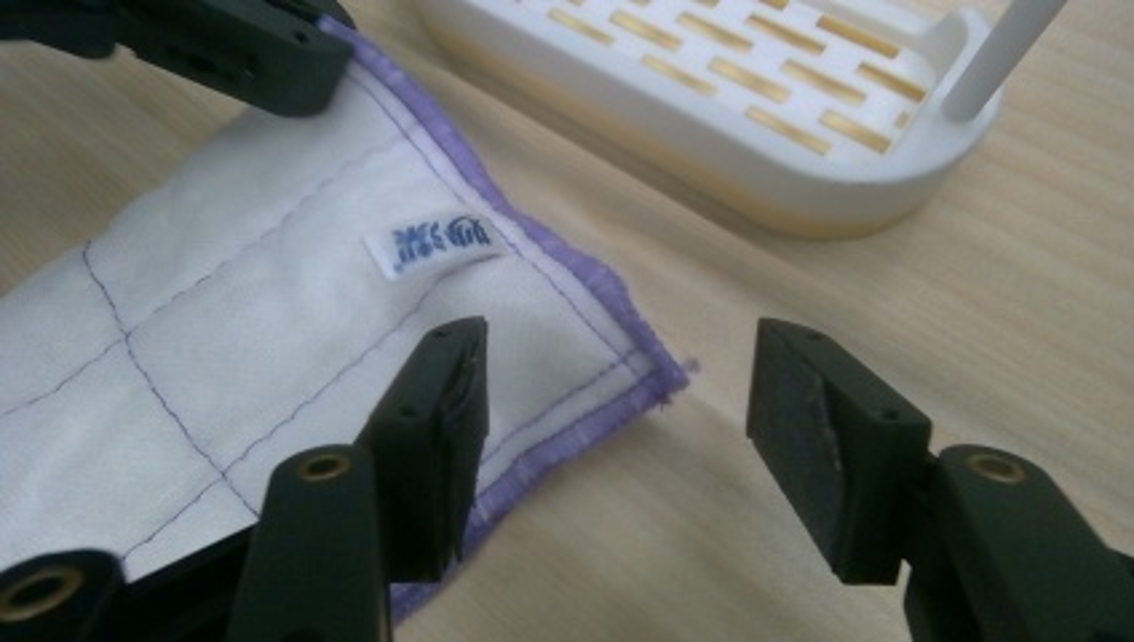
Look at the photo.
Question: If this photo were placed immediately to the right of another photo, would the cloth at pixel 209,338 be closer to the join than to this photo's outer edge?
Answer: Yes

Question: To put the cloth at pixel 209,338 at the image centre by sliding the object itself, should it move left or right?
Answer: Right

